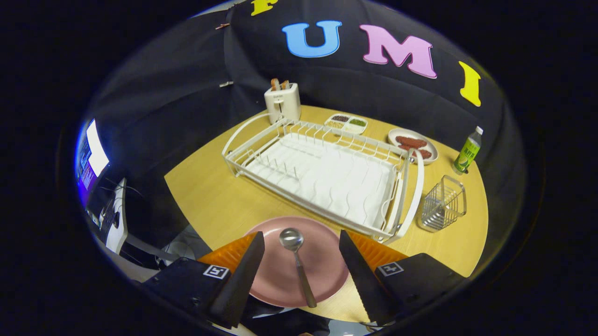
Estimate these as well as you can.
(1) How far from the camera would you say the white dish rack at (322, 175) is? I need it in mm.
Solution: approximately 360 mm
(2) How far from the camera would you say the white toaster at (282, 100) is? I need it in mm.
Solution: approximately 472 mm
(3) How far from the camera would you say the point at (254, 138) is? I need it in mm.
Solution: approximately 389 mm
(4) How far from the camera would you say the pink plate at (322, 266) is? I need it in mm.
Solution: approximately 200 mm
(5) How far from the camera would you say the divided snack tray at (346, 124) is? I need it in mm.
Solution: approximately 545 mm
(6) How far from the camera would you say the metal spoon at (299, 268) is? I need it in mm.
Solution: approximately 198 mm
